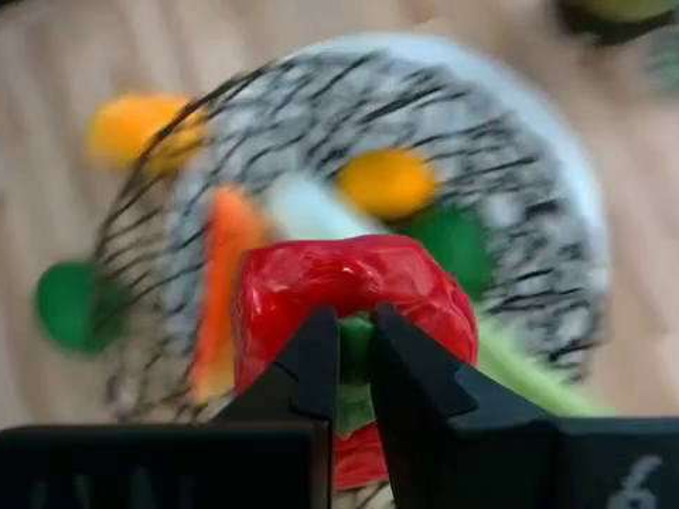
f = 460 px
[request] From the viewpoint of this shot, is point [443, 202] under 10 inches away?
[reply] No
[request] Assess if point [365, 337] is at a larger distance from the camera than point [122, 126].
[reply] No
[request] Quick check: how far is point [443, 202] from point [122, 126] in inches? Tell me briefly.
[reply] Straight-line distance, point [443, 202] to point [122, 126]: 11.0 inches.
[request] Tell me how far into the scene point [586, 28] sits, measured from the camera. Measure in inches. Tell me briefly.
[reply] The picture puts point [586, 28] at a depth of 14.8 inches.
